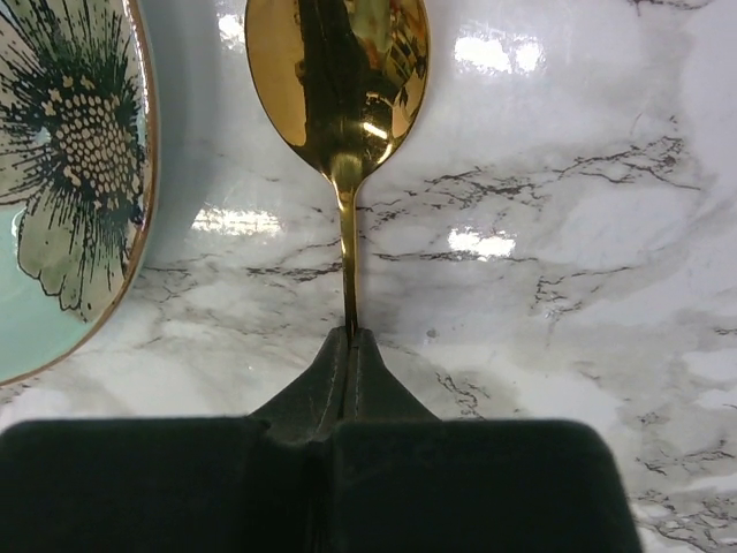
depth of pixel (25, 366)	14 centimeters.
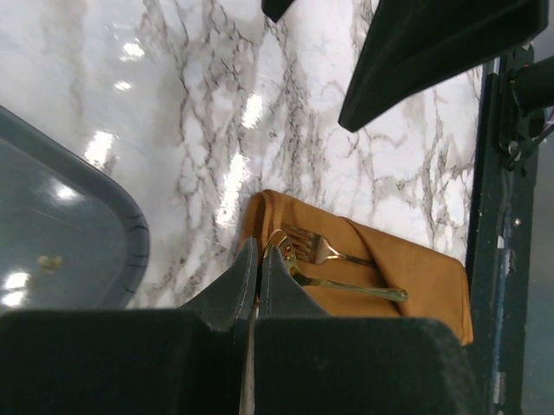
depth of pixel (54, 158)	18 centimeters.
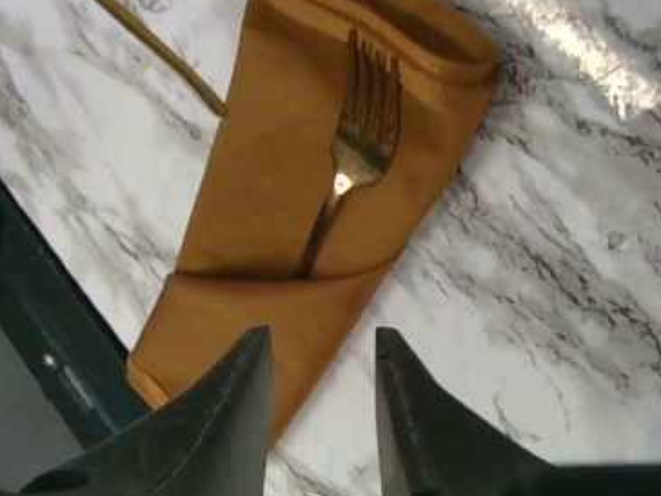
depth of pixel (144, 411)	44 centimeters.
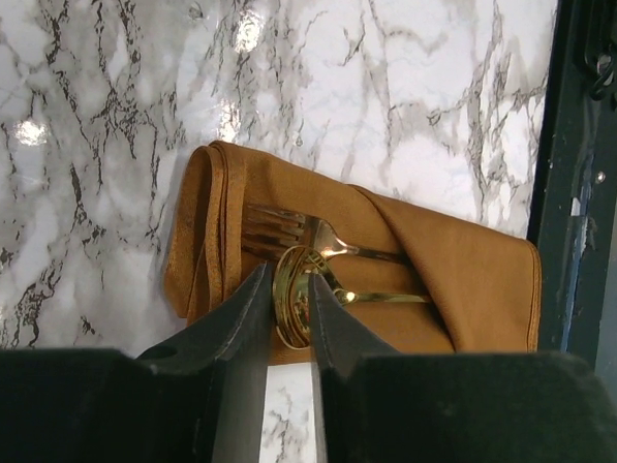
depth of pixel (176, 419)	5 centimeters.
